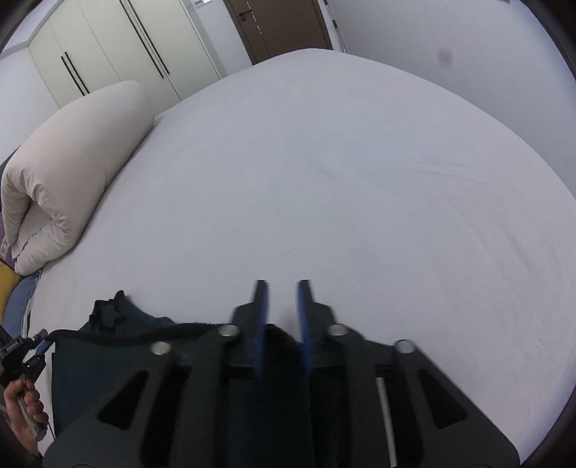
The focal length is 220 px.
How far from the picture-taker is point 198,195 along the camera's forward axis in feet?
1.16

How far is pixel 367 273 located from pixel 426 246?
2.57 inches

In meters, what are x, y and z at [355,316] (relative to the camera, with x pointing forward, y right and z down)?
(0.178, 0.062, 0.070)

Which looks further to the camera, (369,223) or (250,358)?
(369,223)

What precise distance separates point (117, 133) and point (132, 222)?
43.8cm

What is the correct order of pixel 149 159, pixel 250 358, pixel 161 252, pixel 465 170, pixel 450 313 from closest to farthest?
pixel 250 358 < pixel 450 313 < pixel 465 170 < pixel 161 252 < pixel 149 159

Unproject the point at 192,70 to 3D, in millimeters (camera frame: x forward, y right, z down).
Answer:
(1469, -806, -1449)

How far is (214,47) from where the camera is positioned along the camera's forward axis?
57.93 inches

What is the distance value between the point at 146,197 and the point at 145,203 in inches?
0.81

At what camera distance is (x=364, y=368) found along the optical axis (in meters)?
0.06

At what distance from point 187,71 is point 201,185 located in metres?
1.89

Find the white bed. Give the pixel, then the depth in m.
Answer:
[360, 180], 0.255 m

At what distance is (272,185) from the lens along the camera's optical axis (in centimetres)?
30.2

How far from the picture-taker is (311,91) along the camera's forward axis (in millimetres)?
442

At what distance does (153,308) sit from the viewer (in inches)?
10.05

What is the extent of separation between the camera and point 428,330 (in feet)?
0.48

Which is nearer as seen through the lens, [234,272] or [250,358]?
[250,358]

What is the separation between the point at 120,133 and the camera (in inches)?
22.46
